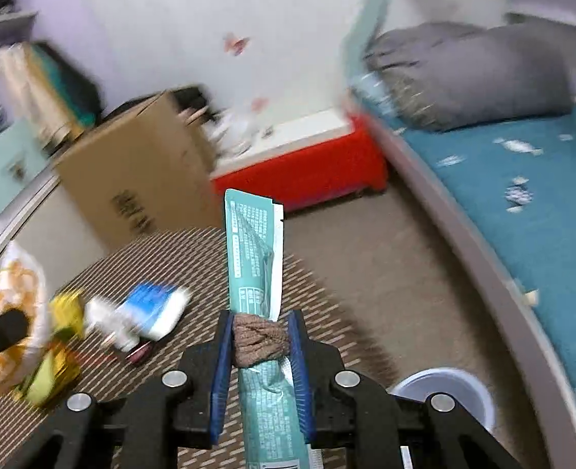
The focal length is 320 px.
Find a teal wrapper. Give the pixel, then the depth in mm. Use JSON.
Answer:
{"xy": [279, 432], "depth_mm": 93}

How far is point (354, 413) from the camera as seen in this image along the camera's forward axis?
6.8 cm

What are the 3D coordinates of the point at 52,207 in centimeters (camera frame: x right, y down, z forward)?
(-84.6, -10.2, 90.7)

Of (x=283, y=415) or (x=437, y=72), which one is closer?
(x=283, y=415)

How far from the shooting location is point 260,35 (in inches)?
52.38

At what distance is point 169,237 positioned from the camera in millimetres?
458

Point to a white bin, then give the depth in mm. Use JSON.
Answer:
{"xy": [460, 389], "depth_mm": 568}

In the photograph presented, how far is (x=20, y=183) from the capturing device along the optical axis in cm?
83.8

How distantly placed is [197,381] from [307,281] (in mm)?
238

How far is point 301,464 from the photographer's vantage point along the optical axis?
0.089 meters

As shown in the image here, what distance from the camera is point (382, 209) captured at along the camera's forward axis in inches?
57.13

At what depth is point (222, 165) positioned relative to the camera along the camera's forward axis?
143.1 cm

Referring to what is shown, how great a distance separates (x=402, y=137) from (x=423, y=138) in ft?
0.294

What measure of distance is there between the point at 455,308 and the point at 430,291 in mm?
119

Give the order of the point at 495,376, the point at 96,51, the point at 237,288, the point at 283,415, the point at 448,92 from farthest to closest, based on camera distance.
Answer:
the point at 96,51 > the point at 448,92 > the point at 495,376 > the point at 237,288 > the point at 283,415

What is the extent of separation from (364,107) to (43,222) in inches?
57.80

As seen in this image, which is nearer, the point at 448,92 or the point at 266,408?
the point at 266,408

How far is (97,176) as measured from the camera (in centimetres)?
95.0

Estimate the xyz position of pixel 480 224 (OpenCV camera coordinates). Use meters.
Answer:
(0.466, -0.026, 0.660)
